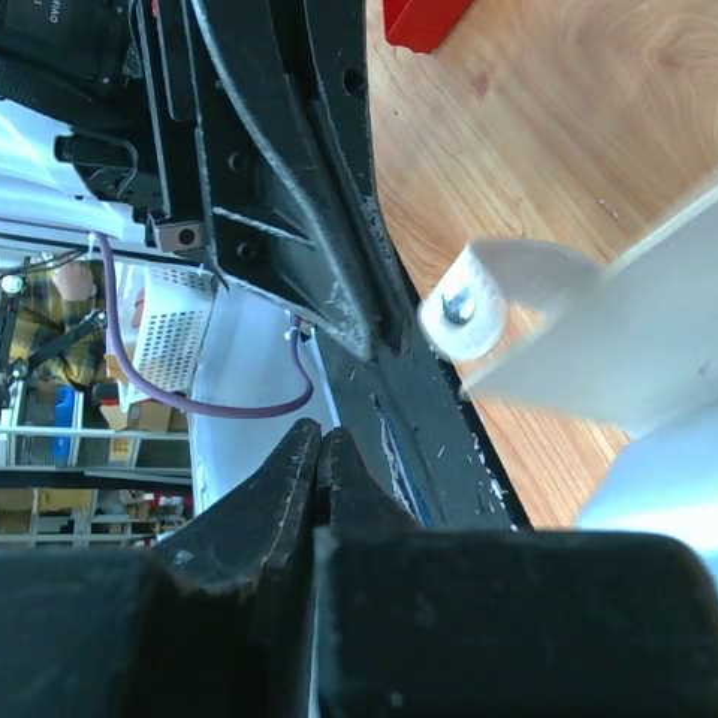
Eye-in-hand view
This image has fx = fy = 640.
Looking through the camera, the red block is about 15 in away.
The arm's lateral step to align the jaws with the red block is 2 in to the right.
